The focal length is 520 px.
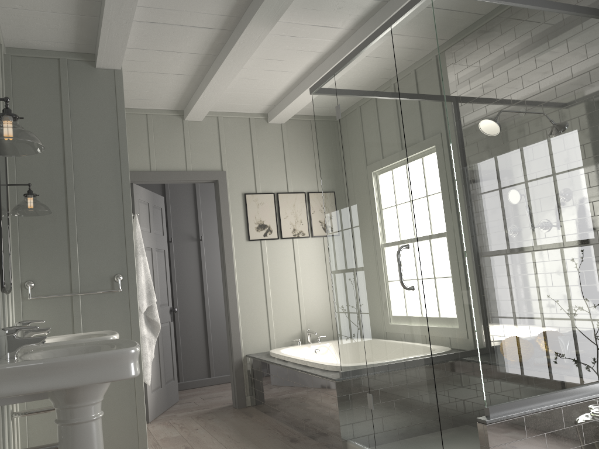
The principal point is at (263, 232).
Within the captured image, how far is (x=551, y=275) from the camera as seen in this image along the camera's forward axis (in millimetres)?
2368

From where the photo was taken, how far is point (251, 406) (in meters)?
4.70

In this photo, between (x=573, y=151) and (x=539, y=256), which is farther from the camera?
(x=573, y=151)

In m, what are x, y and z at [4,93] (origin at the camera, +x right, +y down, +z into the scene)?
(-1.62, -0.88, 3.25)

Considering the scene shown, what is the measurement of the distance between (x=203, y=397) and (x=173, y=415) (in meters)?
0.72

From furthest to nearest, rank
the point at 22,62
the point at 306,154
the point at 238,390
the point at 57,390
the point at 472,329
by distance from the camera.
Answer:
the point at 306,154
the point at 238,390
the point at 22,62
the point at 472,329
the point at 57,390

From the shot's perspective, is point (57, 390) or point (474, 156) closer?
point (57, 390)

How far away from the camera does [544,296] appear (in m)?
2.33

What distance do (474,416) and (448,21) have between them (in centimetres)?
175

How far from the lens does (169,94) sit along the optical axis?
4439 millimetres

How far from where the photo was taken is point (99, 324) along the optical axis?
339 cm

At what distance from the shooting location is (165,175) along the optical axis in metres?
4.70

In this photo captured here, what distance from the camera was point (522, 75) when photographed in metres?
2.47

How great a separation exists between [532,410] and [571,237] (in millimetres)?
841

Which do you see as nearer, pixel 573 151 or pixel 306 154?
pixel 573 151

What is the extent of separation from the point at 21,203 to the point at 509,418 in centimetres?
273

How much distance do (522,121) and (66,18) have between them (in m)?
2.60

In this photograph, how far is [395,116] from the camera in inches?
103

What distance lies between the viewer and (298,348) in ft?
15.7

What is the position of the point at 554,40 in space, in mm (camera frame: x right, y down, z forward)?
(1456, -959, 2581)

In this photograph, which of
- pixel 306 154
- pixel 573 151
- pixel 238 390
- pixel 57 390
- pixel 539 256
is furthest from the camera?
pixel 306 154

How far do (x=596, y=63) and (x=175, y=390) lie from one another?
4359 mm

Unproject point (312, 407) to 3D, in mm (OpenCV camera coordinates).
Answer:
(333, 1198, 3546)
